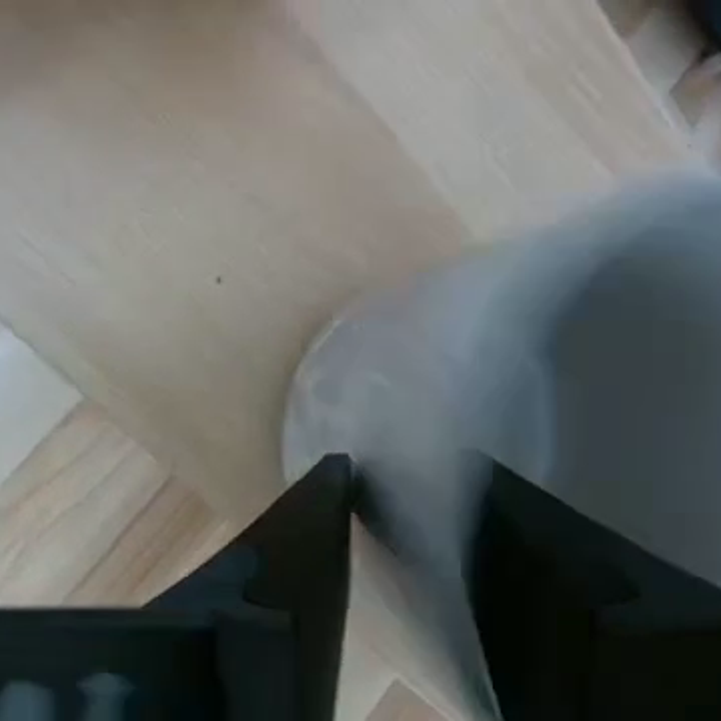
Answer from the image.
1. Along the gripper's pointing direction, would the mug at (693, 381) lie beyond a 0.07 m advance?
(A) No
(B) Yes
A
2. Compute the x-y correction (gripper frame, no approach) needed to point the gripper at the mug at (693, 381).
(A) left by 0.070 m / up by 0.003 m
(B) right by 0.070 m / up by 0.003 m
B
